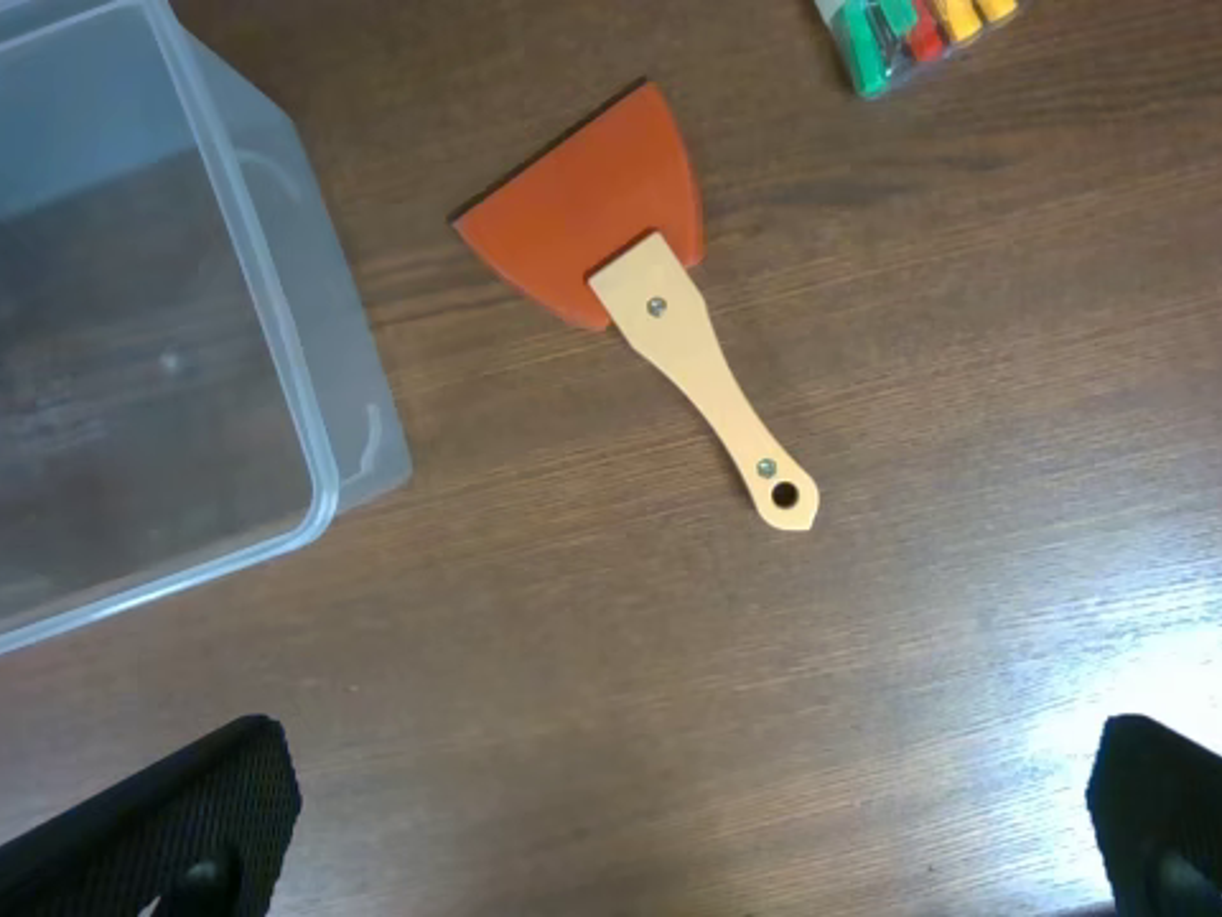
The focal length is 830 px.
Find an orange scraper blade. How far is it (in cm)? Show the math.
Location: (604, 192)
Endpoints: (516, 284), (687, 159)
Apparent size = √((687 − 516)² + (284 − 159)²) = 212 px
True size ≈ 8.4 cm
Distance from the camera = focal length × true size / apparent size = 830 × 8.4 / 212 = 32.9 cm
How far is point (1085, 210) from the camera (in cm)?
32.8
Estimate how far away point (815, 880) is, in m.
0.352
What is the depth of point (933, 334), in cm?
33.4
